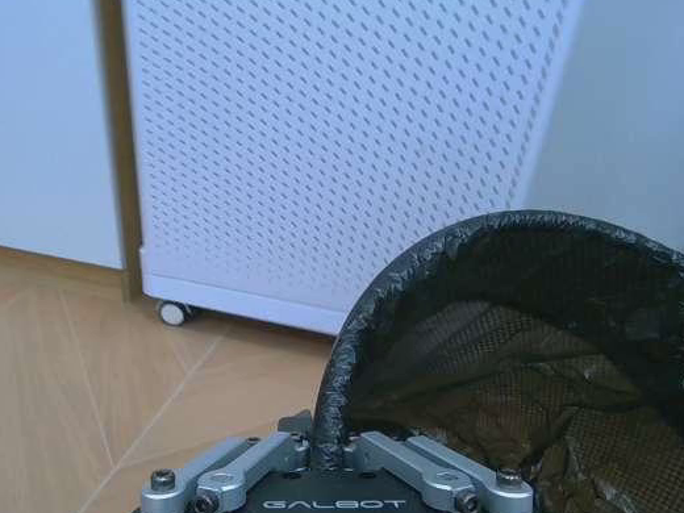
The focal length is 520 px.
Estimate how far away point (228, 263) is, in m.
0.799
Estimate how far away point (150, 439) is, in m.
0.659
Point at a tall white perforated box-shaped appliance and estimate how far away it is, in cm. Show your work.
Location: (322, 125)
Edges: (138, 158), (534, 158)
Size in pixels = 534 - 138 = 396 px
True size ≈ 53.7 cm
Depth = focal length * true size / size in pixels = 520 * 53.7 / 396 = 70.5 cm
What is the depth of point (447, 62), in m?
0.587
